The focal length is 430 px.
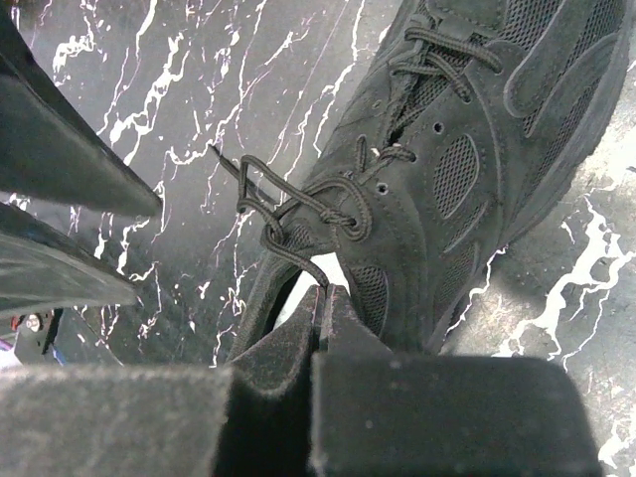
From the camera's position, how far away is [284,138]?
0.944 ft

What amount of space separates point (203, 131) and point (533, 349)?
26.4 cm

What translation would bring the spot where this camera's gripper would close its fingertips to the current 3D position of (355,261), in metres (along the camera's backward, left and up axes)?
(-0.005, -0.011, 0.011)

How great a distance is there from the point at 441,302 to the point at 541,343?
0.080 meters

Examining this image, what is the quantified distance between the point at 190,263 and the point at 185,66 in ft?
0.493

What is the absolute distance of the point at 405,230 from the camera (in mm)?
152

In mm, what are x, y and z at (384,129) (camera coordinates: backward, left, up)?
(-159, -25, 40)

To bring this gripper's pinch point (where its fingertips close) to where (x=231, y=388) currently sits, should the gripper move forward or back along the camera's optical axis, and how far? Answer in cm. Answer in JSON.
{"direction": "back", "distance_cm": 11.2}

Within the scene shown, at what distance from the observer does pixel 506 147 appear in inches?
6.12

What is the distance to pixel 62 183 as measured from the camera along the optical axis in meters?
0.201

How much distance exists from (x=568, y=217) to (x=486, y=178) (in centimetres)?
7.4

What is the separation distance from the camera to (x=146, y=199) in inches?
8.36

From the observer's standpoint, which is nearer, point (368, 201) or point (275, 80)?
point (368, 201)

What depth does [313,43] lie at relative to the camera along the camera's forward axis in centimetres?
27.0

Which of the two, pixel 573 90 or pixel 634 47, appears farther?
pixel 634 47

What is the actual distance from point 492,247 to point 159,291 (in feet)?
0.940

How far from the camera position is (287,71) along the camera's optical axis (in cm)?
28.2

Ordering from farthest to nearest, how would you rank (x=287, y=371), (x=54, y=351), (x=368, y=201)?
(x=54, y=351) → (x=368, y=201) → (x=287, y=371)

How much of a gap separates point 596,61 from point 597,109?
23 mm

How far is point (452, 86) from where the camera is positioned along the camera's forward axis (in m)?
0.152

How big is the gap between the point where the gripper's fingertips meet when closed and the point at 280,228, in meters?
0.046

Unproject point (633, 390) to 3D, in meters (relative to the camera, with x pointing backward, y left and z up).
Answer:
(-0.193, -0.150, -0.072)

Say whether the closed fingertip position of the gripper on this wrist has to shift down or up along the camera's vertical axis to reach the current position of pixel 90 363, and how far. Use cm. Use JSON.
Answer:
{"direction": "down", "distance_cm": 10.5}

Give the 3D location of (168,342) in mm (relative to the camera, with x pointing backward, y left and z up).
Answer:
(-371, 125, -88)

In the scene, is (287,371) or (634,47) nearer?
(287,371)

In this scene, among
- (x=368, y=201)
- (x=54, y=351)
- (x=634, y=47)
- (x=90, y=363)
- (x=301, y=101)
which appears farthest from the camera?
(x=54, y=351)

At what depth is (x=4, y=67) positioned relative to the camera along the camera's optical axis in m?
0.166
